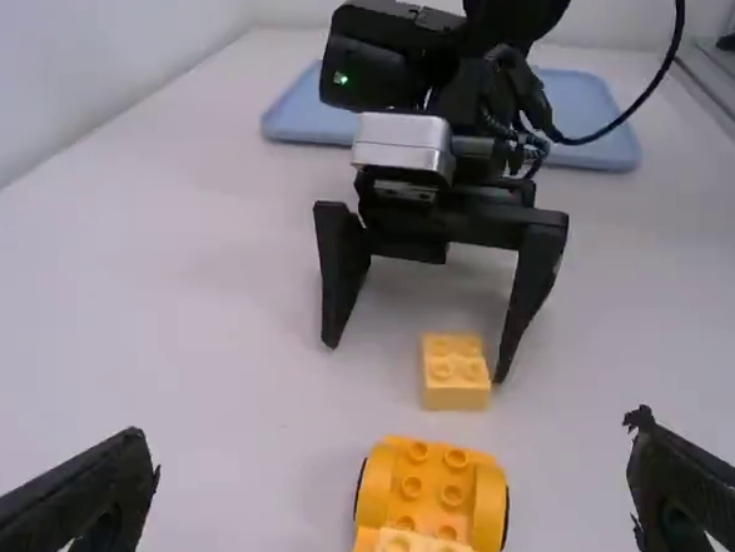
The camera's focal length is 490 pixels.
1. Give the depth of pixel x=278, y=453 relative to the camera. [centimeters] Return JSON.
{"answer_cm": 23.2}
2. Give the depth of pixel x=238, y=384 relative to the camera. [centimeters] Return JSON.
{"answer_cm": 26.3}
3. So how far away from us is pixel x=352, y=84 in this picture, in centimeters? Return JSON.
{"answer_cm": 30.4}
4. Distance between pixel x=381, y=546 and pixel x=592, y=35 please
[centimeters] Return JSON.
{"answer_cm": 83.2}
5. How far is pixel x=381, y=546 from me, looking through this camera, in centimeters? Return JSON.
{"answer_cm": 16.1}
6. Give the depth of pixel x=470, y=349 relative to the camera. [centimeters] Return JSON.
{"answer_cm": 25.8}
